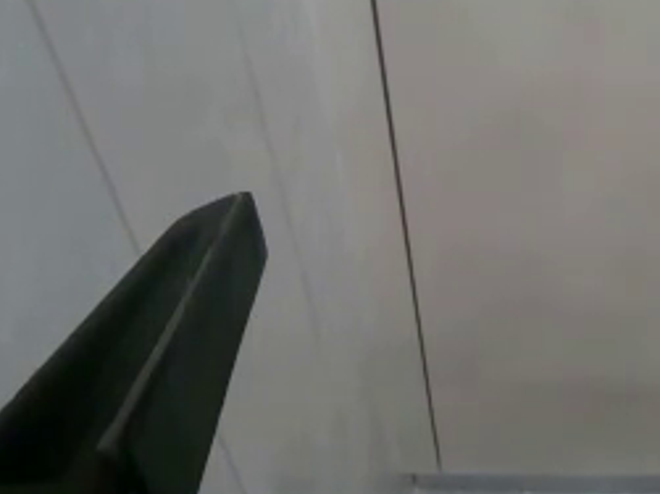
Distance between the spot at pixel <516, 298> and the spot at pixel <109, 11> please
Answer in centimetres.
36.0 cm

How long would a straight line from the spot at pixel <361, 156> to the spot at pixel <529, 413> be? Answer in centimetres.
26.0 cm

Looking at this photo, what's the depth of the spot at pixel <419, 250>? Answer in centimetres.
50.3 cm

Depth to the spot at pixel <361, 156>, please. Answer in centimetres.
45.7 cm

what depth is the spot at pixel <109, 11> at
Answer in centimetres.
21.5 cm

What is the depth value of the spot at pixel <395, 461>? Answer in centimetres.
65.0 cm

